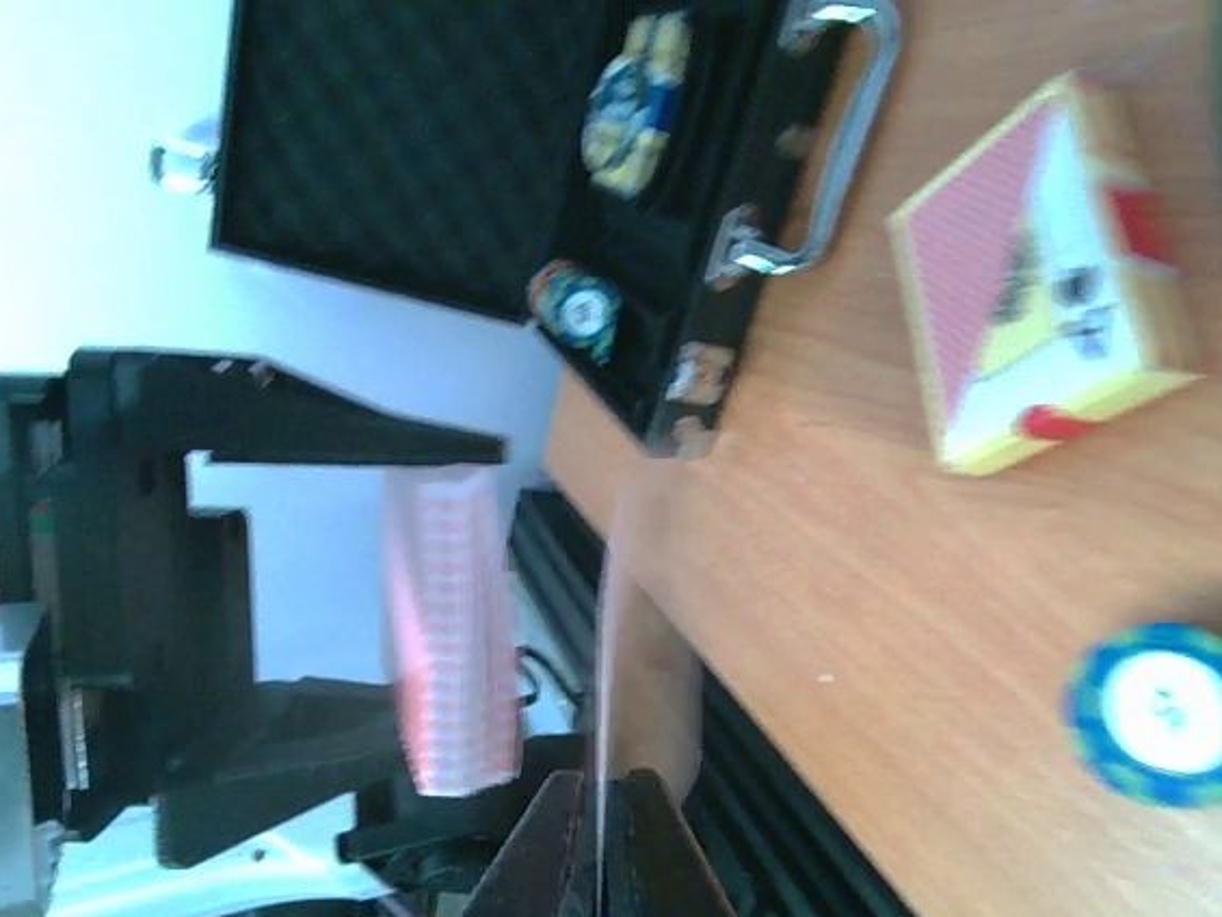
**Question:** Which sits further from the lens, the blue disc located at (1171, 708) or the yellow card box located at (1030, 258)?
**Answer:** The yellow card box is deeper.

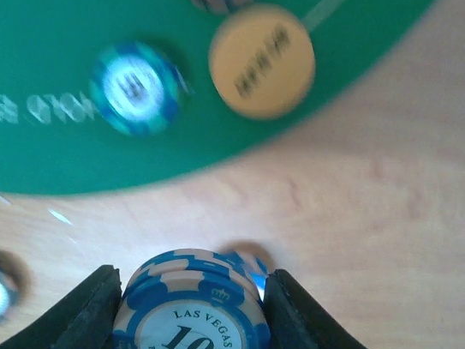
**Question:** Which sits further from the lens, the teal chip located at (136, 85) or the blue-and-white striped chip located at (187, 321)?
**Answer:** The teal chip is deeper.

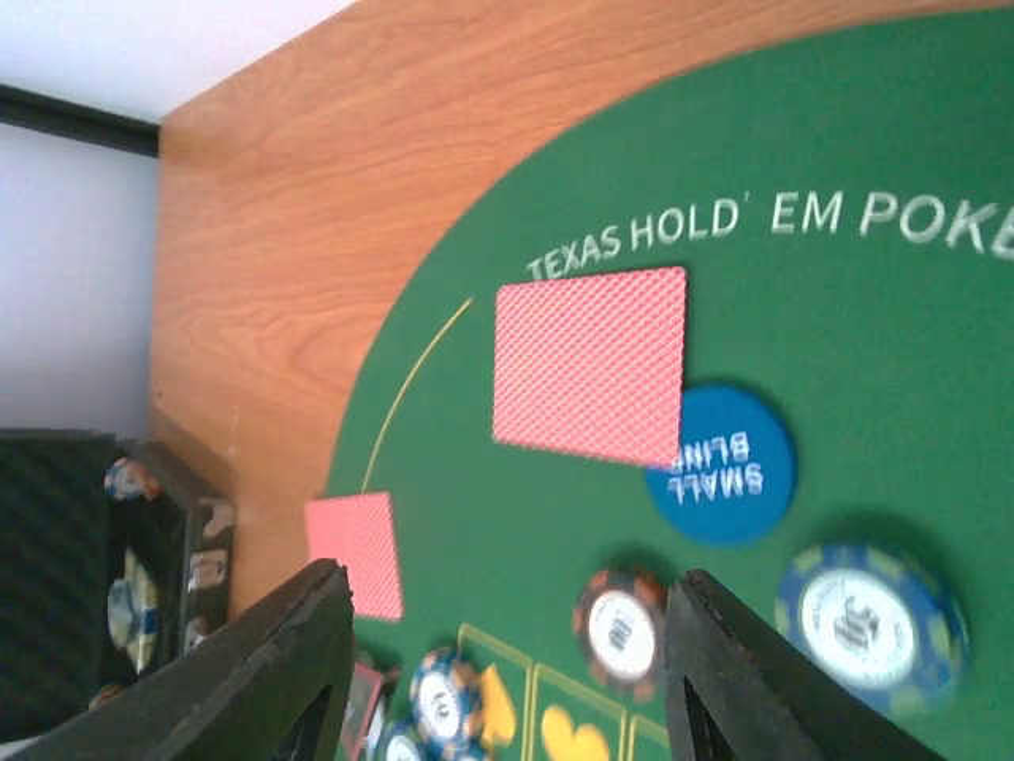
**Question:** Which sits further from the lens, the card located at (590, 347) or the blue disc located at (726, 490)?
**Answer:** The card is deeper.

